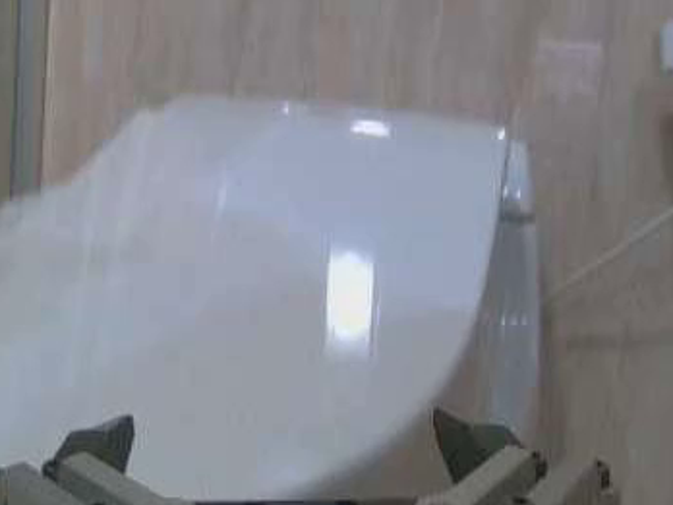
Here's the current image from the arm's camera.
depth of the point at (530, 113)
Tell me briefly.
I'd estimate 31 inches.
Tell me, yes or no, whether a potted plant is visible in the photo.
No, there isn't one.
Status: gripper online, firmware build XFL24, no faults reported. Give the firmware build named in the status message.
XFL24
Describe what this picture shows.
A large, glossy white surface that looks like a toilet lid reflects bright light in front of beige, streaky surfaces, with dark gripper jaws along the bottom edge.
